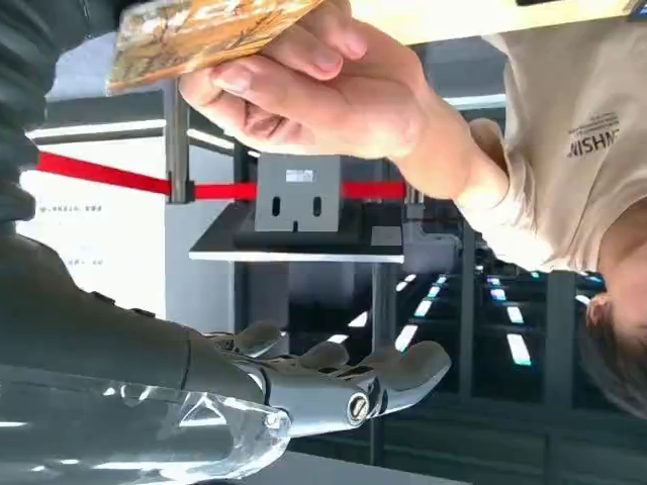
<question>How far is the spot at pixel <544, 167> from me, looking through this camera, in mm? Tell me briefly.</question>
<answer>Approximately 666 mm.</answer>
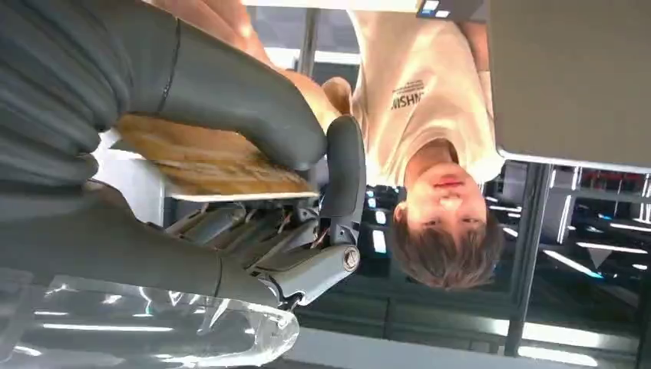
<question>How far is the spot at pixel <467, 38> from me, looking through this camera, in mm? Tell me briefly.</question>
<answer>Approximately 699 mm.</answer>
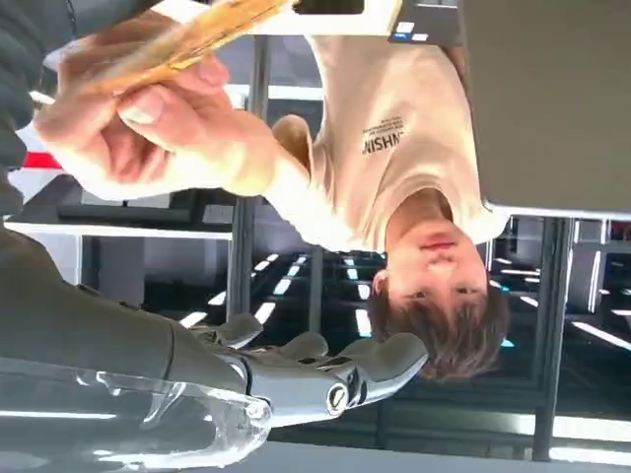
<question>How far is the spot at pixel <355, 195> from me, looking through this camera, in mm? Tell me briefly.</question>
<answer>Approximately 748 mm.</answer>
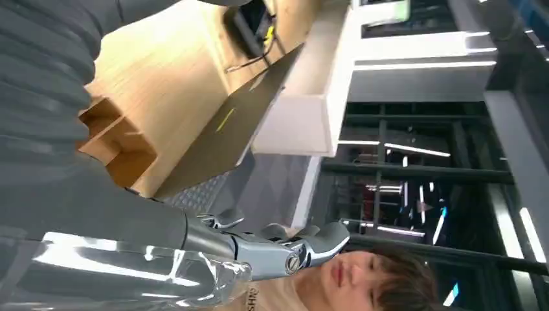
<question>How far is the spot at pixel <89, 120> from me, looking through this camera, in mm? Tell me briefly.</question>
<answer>Approximately 315 mm.</answer>
